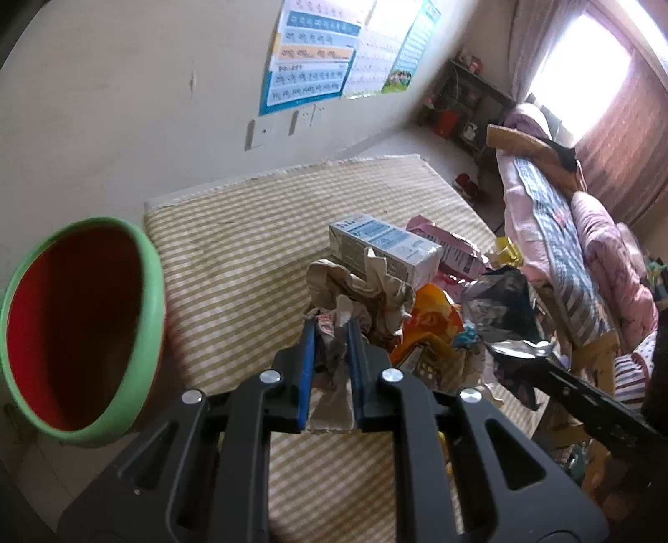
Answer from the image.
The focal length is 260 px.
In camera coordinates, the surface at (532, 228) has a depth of 52cm.
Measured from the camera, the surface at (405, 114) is 159cm away.
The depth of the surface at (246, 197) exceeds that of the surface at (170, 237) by 7cm.
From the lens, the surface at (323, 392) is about 11cm away.
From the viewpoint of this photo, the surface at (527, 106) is 146cm away.
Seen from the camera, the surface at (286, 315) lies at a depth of 24cm.
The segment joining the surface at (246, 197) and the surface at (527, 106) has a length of 255cm.
